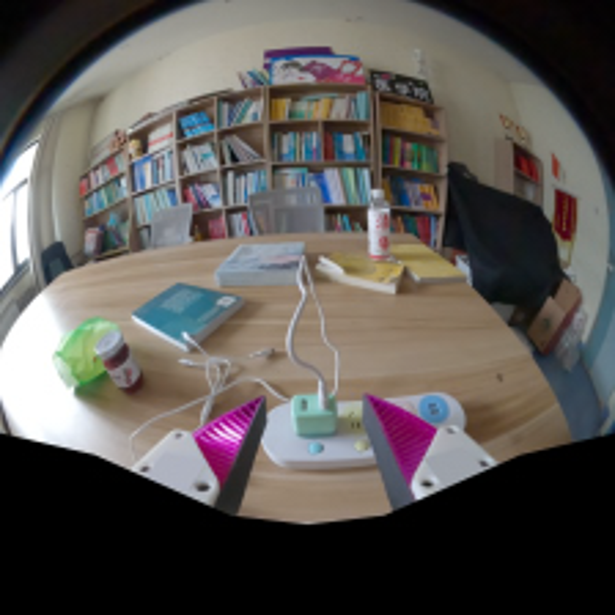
Of the spot at (286, 155) and the spot at (374, 358), the more remote from the camera is the spot at (286, 155).
From the viewpoint of this photo, the spot at (347, 113) is 5 ft away.
Of the spot at (402, 435) and the spot at (462, 333), the more remote from the camera is the spot at (462, 333).
The estimated depth of the spot at (193, 168) from the camera is 5 ft.
Along the camera's viewing axis, the spot at (317, 102) is 4 ft out.
distance from the spot at (462, 333) to the spot at (347, 113) is roughly 6 ft
